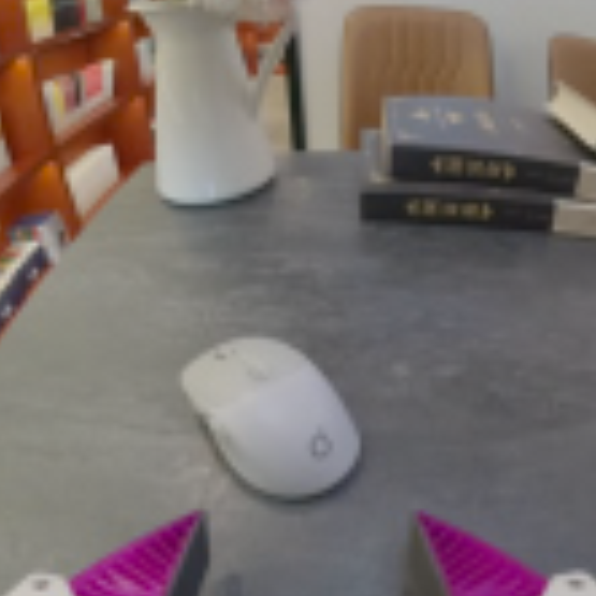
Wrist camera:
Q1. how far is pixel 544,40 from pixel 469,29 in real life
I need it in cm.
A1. roughly 29.1 centimetres

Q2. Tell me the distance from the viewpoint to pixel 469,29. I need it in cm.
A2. roughly 104.9 centimetres

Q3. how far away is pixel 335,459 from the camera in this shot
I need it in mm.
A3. roughly 207 millimetres

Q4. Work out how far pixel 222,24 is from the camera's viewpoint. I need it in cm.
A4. roughly 37.7 centimetres

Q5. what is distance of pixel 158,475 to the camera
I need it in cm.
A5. roughly 22.4 centimetres

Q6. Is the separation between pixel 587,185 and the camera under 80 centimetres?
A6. yes

